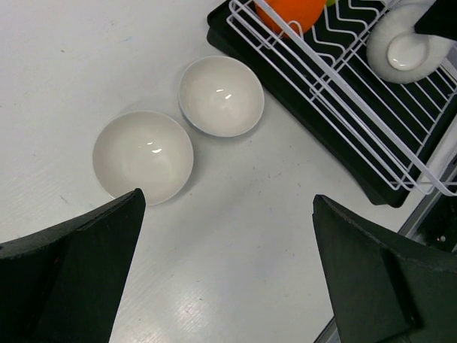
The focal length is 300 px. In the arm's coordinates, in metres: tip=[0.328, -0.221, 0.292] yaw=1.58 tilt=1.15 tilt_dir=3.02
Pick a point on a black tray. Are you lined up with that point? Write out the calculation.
Black tray: at (222, 37)
Where the gripper would land if lowered vertically: (181, 225)
Gap right in the picture ≈ 0.039 m
Gap up in the picture ≈ 0.269 m
Picture right, in the arm's axes = (cos(yaw), sin(yaw)) = (cos(1.58), sin(1.58)) = (-0.009, 1.000)
Picture up, in the arm's axes = (-sin(yaw), cos(yaw)) = (-1.000, -0.009)
Move = gap right × picture right + gap up × picture up = 0.039 × (-0.009, 1.000) + 0.269 × (-1.000, -0.009) = (-0.269, 0.037) m
Target = tip + move = (0.328, -0.221) + (-0.269, 0.037) = (0.059, -0.184) m
Length of the move = √((-0.269)² + 0.037²) = 0.272 m
Lined up (within 0.02 m)? 0.272 ≥ 0.02, so no
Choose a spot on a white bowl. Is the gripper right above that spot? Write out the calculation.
White bowl: at (143, 150)
Where the gripper would land if lowered vertically: (181, 225)
Gap right in the picture ≈ -0.058 m
Gap up in the picture ≈ 0.094 m
Picture right, in the arm's axes = (cos(yaw), sin(yaw)) = (cos(1.58), sin(1.58)) = (-0.009, 1.000)
Picture up, in the arm's axes = (-sin(yaw), cos(yaw)) = (-1.000, -0.009)
Move = gap right × picture right + gap up × picture up = -0.058 × (-0.009, 1.000) + 0.094 × (-1.000, -0.009) = (-0.093, -0.059) m
Target = tip + move = (0.328, -0.221) + (-0.093, -0.059) = (0.235, -0.280) m
Length of the move = √((-0.093)² + (-0.059)²) = 0.110 m
Lined up (within 0.02 m)? 0.110 ≥ 0.02, so no
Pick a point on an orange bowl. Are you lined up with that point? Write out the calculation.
Orange bowl: at (298, 1)
Where the gripper would land if lowered vertically: (181, 225)
Gap right in the picture ≈ 0.113 m
Gap up in the picture ≈ 0.267 m
Picture right, in the arm's axes = (cos(yaw), sin(yaw)) = (cos(1.58), sin(1.58)) = (-0.009, 1.000)
Picture up, in the arm's axes = (-sin(yaw), cos(yaw)) = (-1.000, -0.009)
Move = gap right × picture right + gap up × picture up = 0.113 × (-0.009, 1.000) + 0.267 × (-1.000, -0.009) = (-0.268, 0.111) m
Target = tip + move = (0.328, -0.221) + (-0.268, 0.111) = (0.060, -0.110) m
Length of the move = √((-0.268)² + 0.111²) = 0.290 m
Lined up (within 0.02 m)? 0.290 ≥ 0.02, so no
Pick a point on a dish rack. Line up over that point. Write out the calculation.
Dish rack: at (398, 110)
Where the gripper would land if lowered vertically: (181, 225)
Gap right in the picture ≈ 0.339 m
Gap up in the picture ≈ 0.192 m
Picture right, in the arm's axes = (cos(yaw), sin(yaw)) = (cos(1.58), sin(1.58)) = (-0.009, 1.000)
Picture up, in the arm's axes = (-sin(yaw), cos(yaw)) = (-1.000, -0.009)
Move = gap right × picture right + gap up × picture up = 0.339 × (-0.009, 1.000) + 0.192 × (-1.000, -0.009) = (-0.195, 0.337) m
Target = tip + move = (0.328, -0.221) + (-0.195, 0.337) = (0.133, 0.116) m
Length of the move = √((-0.195)² + 0.337²) = 0.389 m
Lined up to begin with (within 0.02 m)? 0.389 ≥ 0.02, so no
